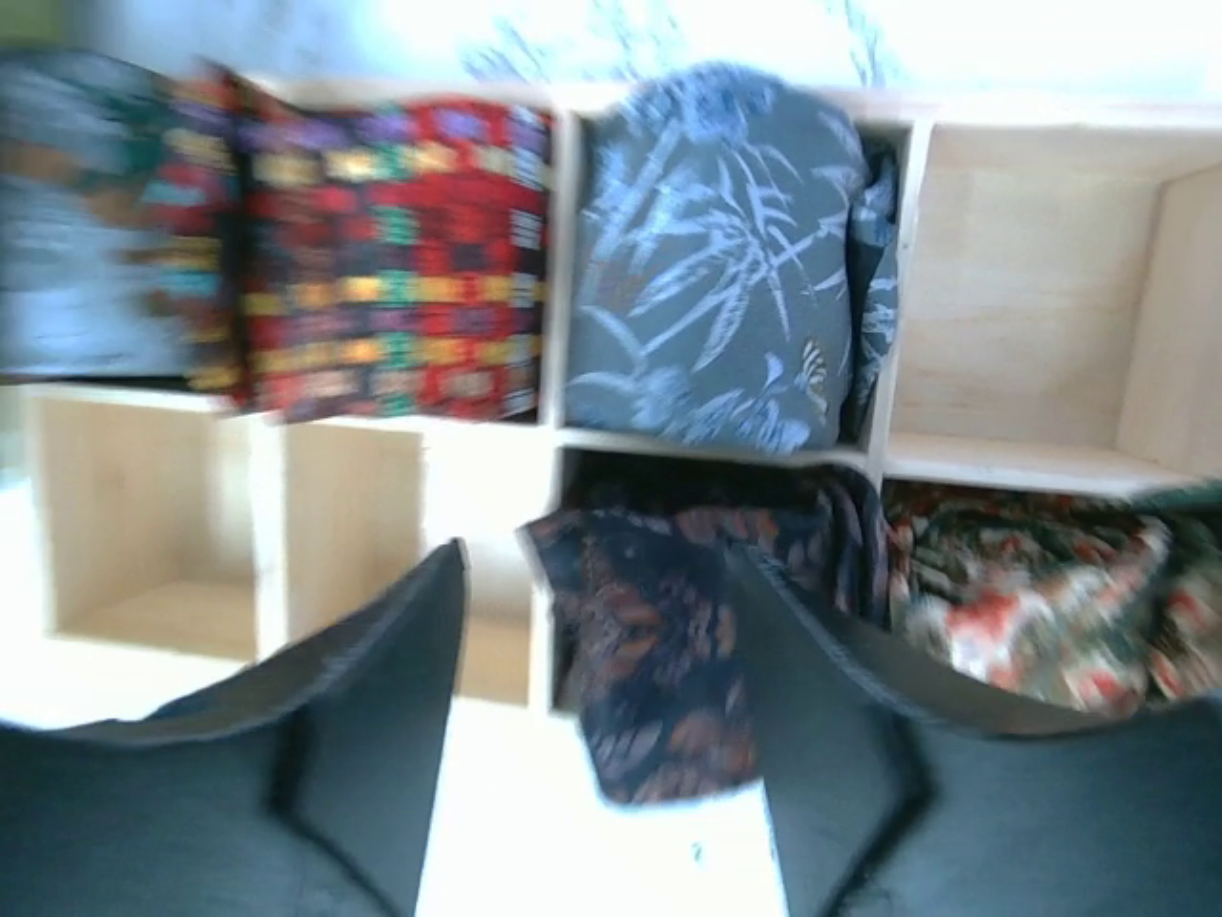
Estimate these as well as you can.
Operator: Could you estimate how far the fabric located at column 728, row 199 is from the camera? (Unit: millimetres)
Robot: 142 mm
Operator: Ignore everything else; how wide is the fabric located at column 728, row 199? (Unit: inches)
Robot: 2.7 in
